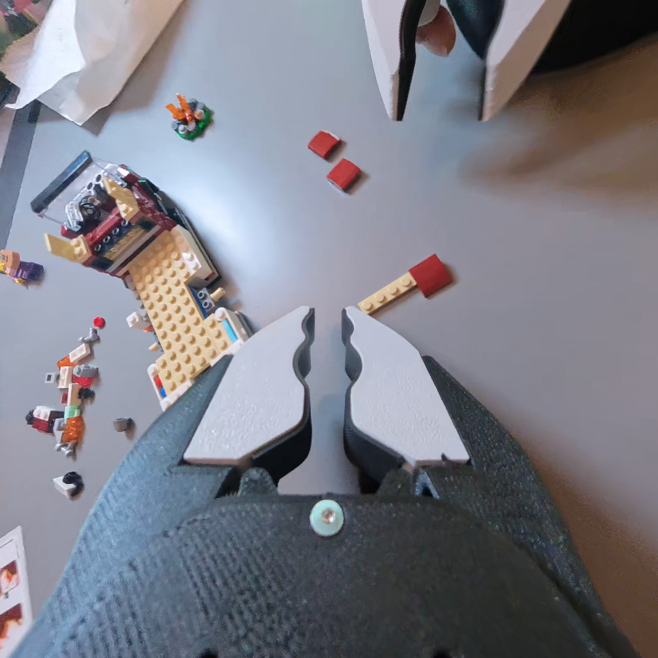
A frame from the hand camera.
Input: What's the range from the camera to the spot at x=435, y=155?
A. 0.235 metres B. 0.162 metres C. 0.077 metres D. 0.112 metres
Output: B
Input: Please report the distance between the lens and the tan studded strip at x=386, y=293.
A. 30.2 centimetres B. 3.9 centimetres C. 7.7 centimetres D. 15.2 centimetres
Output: D
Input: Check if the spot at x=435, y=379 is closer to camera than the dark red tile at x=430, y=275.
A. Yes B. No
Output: A
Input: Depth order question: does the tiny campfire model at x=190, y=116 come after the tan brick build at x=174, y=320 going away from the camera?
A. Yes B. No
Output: A
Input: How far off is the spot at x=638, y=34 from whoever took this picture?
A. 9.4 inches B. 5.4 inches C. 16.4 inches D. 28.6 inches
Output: B
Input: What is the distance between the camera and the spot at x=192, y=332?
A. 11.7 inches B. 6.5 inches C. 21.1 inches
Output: B
